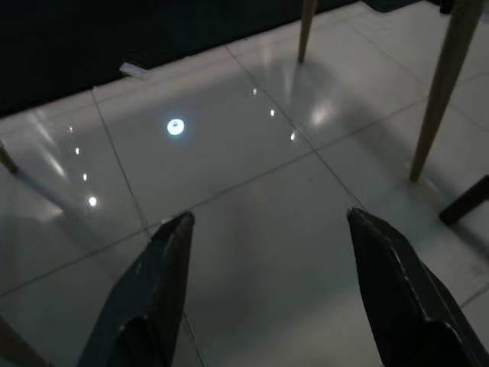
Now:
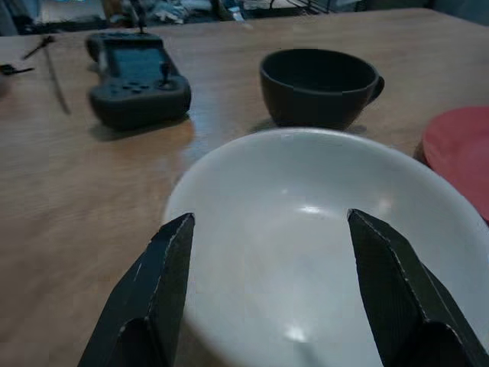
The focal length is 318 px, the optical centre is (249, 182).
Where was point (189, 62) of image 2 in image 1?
out of view
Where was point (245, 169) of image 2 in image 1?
out of view
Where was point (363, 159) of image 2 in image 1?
out of view
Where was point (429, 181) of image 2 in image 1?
out of view
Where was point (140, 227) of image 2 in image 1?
out of view
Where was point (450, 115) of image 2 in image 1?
out of view
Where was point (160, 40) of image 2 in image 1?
out of view
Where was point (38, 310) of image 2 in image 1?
out of view
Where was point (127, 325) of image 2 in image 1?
on the gripper
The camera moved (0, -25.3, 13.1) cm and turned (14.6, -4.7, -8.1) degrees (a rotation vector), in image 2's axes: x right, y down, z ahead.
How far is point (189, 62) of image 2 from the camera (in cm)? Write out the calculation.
Same point in image 1: out of view, so can't triangulate
Depth ≈ 43.9 cm
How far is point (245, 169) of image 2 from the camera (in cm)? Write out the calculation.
Same point in image 1: out of view, so can't triangulate
Depth ≈ 20.5 cm
